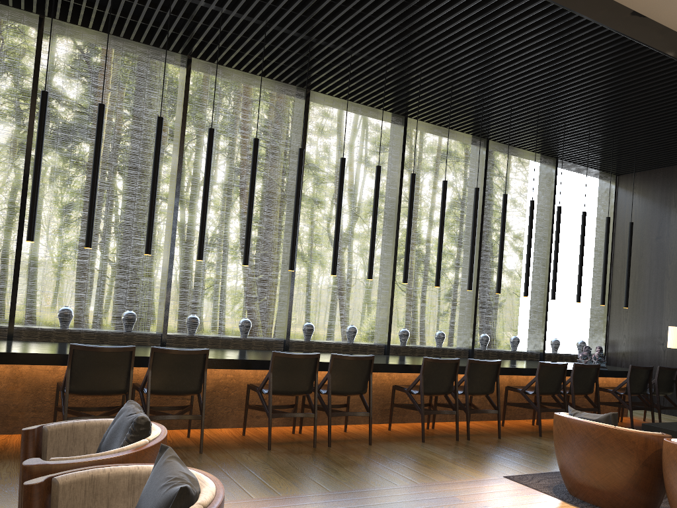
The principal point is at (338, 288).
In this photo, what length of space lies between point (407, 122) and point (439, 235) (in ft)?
7.21

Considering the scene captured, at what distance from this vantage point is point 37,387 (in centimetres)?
484

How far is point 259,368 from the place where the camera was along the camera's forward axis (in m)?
5.42

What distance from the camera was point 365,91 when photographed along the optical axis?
735 centimetres

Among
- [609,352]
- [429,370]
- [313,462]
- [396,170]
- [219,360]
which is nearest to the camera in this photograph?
[313,462]

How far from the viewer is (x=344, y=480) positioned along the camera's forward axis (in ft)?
13.9

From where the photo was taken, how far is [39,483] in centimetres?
202

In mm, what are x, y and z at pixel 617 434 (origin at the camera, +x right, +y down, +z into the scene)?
(1853, 970, 3883)

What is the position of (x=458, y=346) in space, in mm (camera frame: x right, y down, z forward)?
(1829, 887, 8919)

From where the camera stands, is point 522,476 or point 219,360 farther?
point 219,360

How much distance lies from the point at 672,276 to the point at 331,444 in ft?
22.3

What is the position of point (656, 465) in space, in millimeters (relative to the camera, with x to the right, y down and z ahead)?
(2102, 1168, 3873)

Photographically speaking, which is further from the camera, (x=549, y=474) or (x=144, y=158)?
(x=144, y=158)

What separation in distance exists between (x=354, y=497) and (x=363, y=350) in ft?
13.2

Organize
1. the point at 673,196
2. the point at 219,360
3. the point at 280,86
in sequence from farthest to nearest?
the point at 673,196, the point at 280,86, the point at 219,360

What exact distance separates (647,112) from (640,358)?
4.22 m

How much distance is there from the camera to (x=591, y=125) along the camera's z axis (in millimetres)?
7802

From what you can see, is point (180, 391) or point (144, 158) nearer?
point (180, 391)

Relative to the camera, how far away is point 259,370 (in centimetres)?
578

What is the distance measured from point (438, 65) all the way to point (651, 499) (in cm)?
469

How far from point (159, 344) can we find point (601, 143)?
22.3ft

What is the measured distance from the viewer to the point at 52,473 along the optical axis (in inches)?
88.1

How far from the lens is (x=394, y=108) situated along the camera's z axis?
7732 mm
